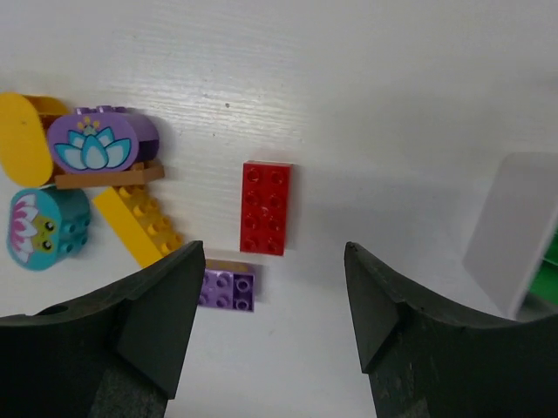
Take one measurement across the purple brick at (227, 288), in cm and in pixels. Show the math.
Actual size ≈ 2.8 cm
Opposite edges: (225, 308), (229, 271)
Size in the image = sqrt((229 - 225)^2 + (308 - 271)^2) = 37 px
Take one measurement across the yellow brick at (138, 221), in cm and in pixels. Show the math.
Actual size ≈ 3.4 cm
Opposite edges: (119, 236), (158, 206)
Size in the image = sqrt((158 - 119)^2 + (236 - 206)^2) = 49 px
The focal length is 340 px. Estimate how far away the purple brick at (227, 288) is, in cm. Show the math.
Depth = focal length * actual size / size in the image = 340 * 2.8 / 37 = 25.7 cm
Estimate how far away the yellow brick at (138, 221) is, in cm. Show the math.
Depth = focal length * actual size / size in the image = 340 * 3.4 / 49 = 23.6 cm
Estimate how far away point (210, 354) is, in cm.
28.7
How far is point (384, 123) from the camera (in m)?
0.231
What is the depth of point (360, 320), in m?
0.119
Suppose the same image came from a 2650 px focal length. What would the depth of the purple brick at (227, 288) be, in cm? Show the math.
Depth = focal length * actual size / size in the image = 2650 * 2.8 / 37 = 200.5 cm
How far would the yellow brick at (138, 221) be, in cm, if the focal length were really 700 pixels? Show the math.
Depth = focal length * actual size / size in the image = 700 * 3.4 / 49 = 48.6 cm
